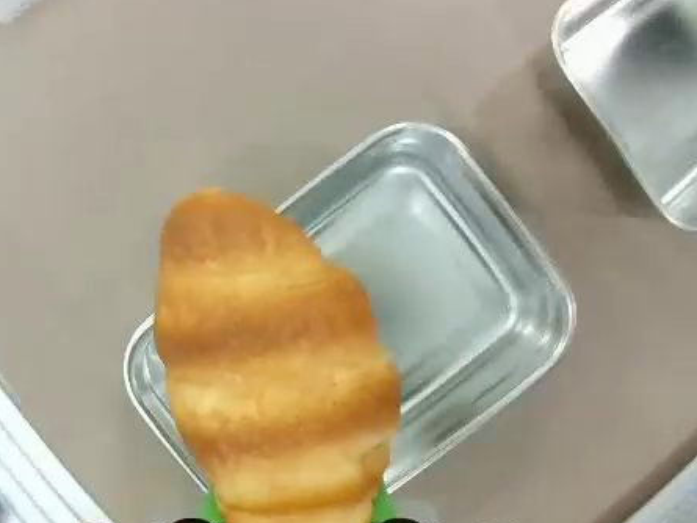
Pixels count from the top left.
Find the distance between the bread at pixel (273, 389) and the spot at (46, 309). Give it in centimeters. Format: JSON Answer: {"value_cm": 25.5}
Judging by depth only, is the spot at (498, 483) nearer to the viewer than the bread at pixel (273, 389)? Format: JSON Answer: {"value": false}
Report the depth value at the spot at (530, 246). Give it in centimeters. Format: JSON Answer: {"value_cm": 23.8}
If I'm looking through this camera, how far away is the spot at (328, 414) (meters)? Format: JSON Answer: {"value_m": 0.097}
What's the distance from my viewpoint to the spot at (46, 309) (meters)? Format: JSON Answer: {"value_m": 0.294}
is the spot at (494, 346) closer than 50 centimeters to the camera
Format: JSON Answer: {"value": true}
